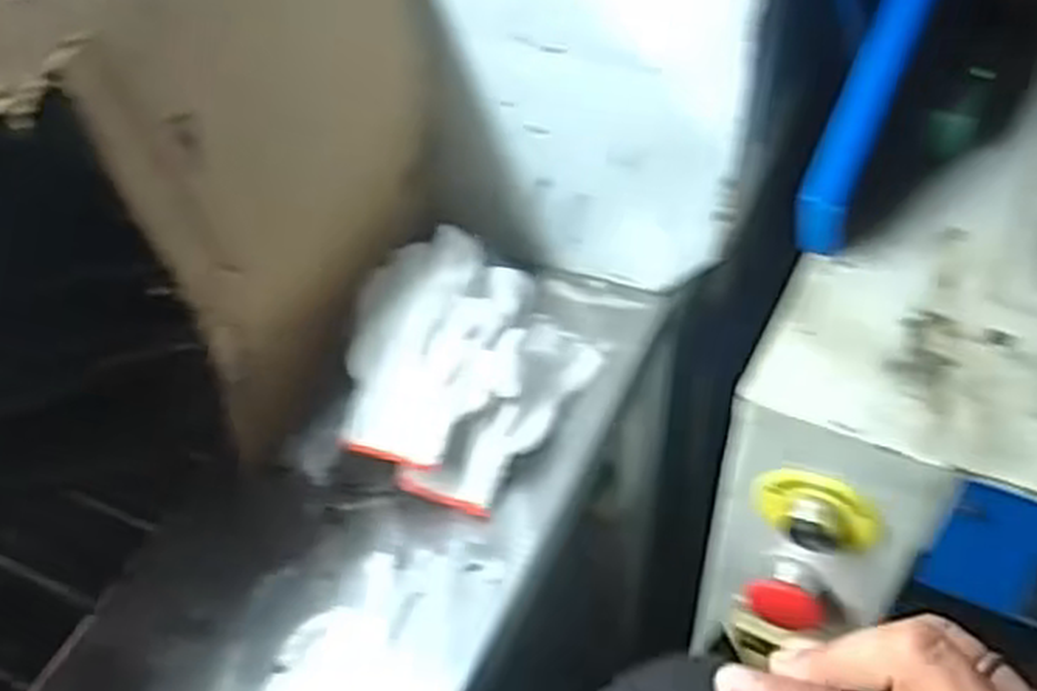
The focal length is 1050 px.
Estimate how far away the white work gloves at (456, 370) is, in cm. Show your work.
Edges: (542, 279), (398, 488)
Physical size ≈ 17.0 cm
Apparent size = √((542 − 398)² + (488 − 279)²) = 254 px
Distance = focal length × physical size ÷ apparent size = 1050 × 17.0 ÷ 254 = 70.3 cm
